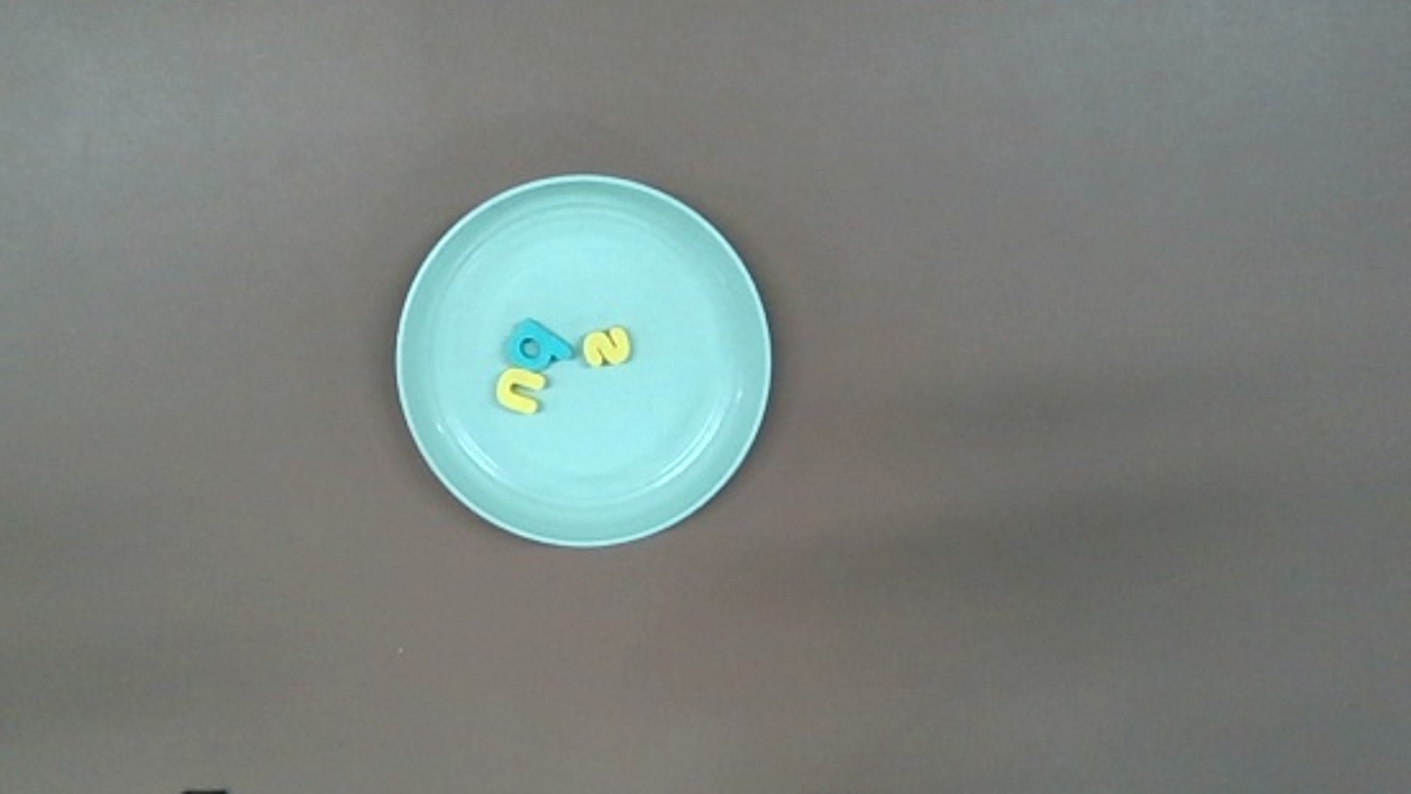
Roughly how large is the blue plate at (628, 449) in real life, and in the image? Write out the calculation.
Real size ~ 19.8 cm
Edge pixels: (398, 361), (769, 361)
Apparent size = 769 - 398 = 371 px
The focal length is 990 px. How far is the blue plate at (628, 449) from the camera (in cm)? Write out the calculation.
Distance = focal length * real size / apparent size = 990 * 19.8 / 371 = 52.8 cm
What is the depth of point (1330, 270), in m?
0.534
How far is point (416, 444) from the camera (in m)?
0.561
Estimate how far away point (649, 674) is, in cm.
59.7
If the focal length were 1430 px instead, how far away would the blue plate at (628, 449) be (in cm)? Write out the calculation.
Distance = focal length * real size / apparent size = 1430 * 19.8 / 371 = 76.3 cm
